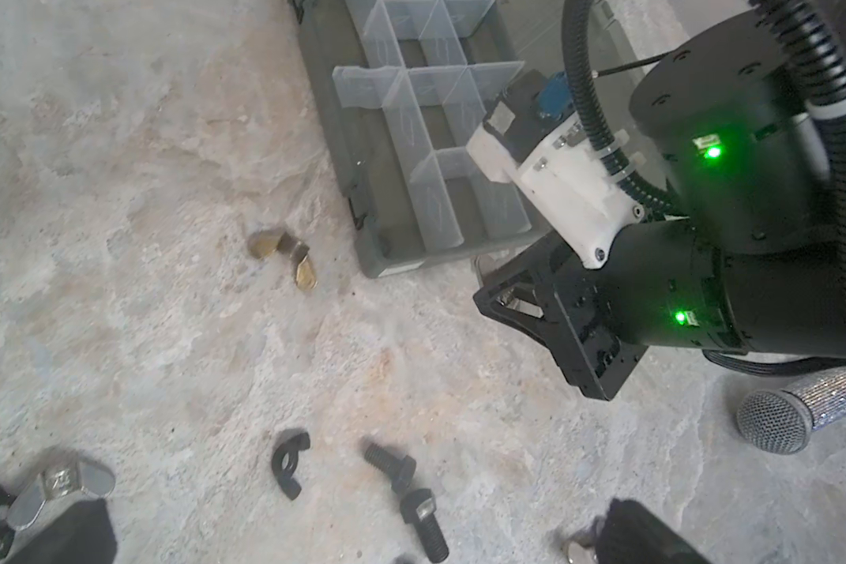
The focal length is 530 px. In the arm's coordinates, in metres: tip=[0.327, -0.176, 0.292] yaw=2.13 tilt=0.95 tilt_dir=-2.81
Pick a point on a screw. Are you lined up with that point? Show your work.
Screw: at (419, 516)
Going straight down, the gripper lands at: (216, 509)
Gap right in the picture ≈ 0.129 m
Gap up in the picture ≈ -0.005 m
Picture right, in the arm's axes = (cos(yaw), sin(yaw)) = (cos(2.13), sin(2.13)) = (-0.531, 0.848)
Picture up, in the arm's axes = (-sin(yaw), cos(yaw)) = (-0.848, -0.531)
Move = gap right × picture right + gap up × picture up = 0.129 × (-0.531, 0.848) + (-0.005) × (-0.848, -0.531) = (-0.064, 0.112) m
Goal = tip + move = (0.327, -0.176) + (-0.064, 0.112) = (0.263, -0.064) m
Length of the move = √((-0.064)² + 0.112²) = 0.129 m
Lined up (within 0.02 m)? 0.129 ≥ 0.02, so no
